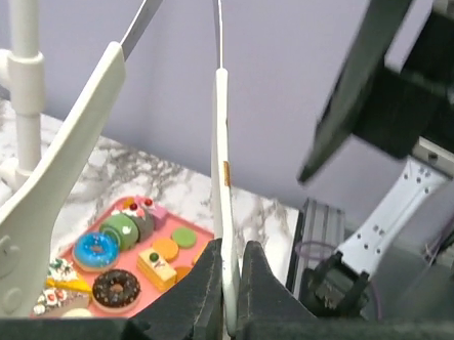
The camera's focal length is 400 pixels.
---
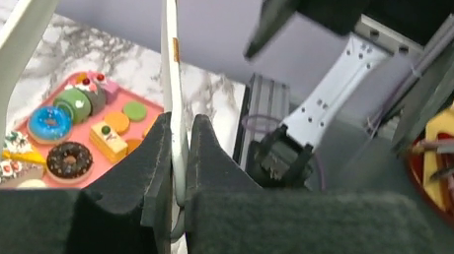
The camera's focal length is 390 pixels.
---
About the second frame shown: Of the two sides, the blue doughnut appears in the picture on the left.
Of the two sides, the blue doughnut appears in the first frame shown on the left.
